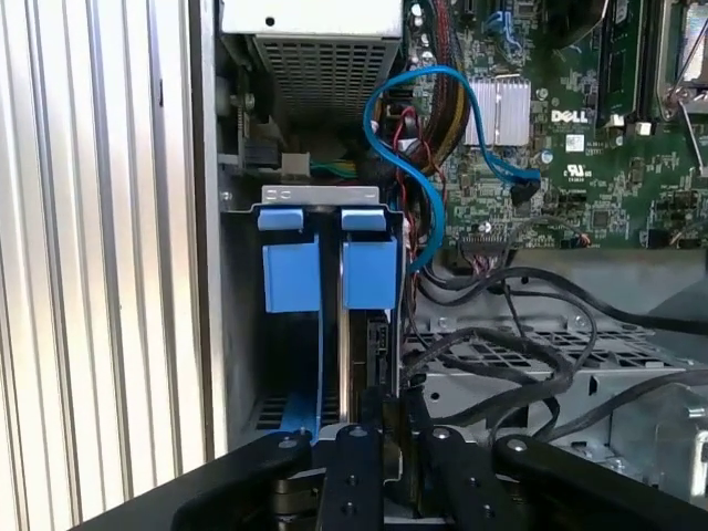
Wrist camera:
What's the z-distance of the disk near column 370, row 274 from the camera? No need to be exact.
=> 17 cm
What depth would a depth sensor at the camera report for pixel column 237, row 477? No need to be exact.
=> 9 cm
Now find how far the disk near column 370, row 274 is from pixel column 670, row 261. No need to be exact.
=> 28 cm
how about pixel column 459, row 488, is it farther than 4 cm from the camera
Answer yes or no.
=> yes
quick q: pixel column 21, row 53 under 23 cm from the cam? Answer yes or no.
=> no
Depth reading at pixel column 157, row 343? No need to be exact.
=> 33 cm
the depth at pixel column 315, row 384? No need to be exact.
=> 27 cm
